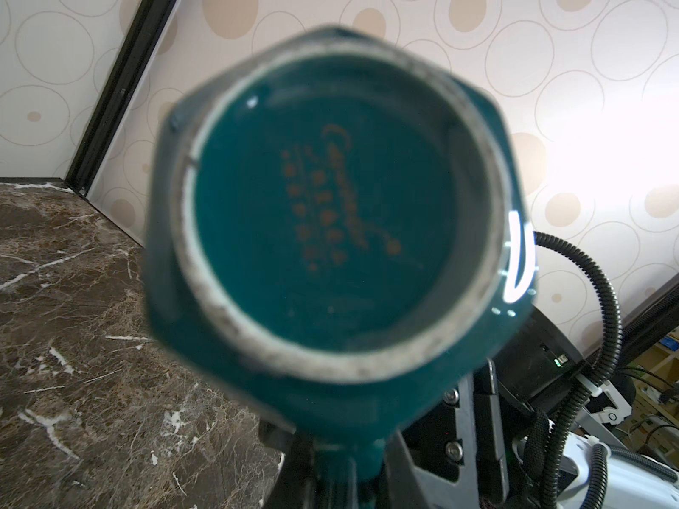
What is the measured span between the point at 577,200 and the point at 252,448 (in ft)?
2.136

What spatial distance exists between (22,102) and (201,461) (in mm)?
570

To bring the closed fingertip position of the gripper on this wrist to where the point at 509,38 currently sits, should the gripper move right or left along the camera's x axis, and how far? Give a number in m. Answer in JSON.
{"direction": "right", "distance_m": 0.274}

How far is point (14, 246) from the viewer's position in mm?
397

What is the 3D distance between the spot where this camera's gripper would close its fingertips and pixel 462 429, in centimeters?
7.2

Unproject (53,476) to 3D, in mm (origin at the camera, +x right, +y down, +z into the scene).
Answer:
(-263, 191, 264)

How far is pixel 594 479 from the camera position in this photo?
23.3cm

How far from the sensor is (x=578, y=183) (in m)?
0.491

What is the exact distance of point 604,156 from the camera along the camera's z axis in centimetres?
47.5

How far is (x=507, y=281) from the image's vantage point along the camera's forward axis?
6.4cm

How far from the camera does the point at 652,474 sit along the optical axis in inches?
10.26

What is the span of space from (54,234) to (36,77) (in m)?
0.226

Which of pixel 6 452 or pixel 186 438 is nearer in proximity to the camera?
pixel 6 452

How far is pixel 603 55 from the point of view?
1.450 ft

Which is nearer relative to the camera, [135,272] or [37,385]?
[37,385]

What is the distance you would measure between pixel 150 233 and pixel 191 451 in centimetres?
39.7

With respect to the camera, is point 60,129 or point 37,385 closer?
point 37,385

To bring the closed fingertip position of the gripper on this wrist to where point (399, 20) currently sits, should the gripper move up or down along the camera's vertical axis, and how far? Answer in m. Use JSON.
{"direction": "up", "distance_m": 0.416}

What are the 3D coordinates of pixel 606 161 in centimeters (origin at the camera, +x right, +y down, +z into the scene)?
(45.4, -14.7, 47.6)

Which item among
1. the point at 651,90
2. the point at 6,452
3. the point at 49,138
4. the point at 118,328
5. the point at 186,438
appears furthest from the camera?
the point at 49,138

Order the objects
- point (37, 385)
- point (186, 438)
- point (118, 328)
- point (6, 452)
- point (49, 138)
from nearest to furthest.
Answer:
point (6, 452), point (37, 385), point (186, 438), point (118, 328), point (49, 138)

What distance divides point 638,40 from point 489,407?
1.998ft

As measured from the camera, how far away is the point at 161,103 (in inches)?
21.95

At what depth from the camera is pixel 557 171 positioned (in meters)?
0.491

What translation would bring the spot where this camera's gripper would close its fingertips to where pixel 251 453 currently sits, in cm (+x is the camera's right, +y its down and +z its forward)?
(-12.3, 20.8, 30.3)

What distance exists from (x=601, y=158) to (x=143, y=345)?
2.551 feet

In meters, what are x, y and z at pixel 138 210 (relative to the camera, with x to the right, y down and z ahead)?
(-0.429, -0.088, 0.614)
